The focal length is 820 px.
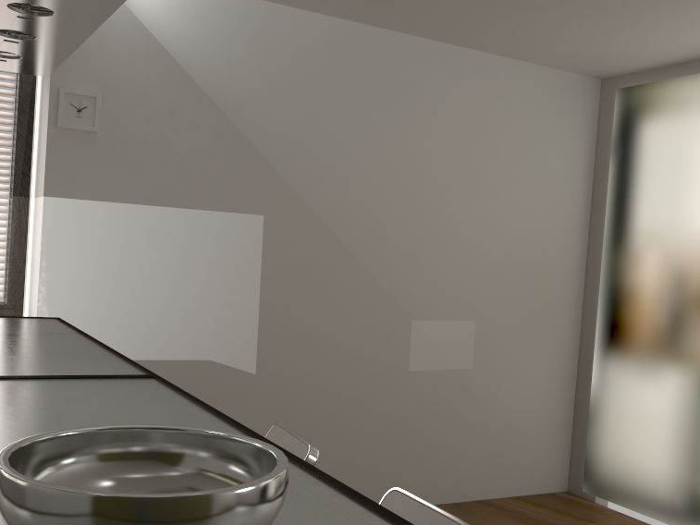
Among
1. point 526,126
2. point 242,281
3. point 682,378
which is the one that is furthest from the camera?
point 526,126

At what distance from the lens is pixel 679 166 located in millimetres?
4816

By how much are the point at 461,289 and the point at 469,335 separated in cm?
29

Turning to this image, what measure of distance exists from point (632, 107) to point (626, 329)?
1391 mm

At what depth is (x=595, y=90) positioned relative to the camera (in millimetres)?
5413

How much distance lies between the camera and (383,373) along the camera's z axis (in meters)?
4.72

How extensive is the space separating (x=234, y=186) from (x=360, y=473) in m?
1.79

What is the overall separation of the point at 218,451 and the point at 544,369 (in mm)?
4532

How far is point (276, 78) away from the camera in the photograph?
4.33 metres

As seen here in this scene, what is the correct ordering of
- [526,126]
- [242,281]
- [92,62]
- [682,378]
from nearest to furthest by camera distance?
1. [92,62]
2. [242,281]
3. [682,378]
4. [526,126]

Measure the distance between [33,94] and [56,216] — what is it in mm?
652

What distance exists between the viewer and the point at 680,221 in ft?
15.7

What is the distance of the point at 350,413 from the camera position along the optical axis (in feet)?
15.2

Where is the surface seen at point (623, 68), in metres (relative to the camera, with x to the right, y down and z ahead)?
(1.70, -1.20, 5.12)

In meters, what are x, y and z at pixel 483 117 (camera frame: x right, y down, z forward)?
(0.81, -0.87, 4.98)

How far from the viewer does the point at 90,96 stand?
386cm

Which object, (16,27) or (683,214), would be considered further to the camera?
(683,214)

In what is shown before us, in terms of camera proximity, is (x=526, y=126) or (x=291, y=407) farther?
(x=526, y=126)

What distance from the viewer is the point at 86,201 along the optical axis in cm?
389

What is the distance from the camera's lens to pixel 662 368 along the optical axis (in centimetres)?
482

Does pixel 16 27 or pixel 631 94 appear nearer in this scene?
pixel 16 27

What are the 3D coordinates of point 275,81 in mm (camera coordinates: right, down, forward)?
(-391, -944, 4322)

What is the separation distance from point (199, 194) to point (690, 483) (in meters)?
3.16
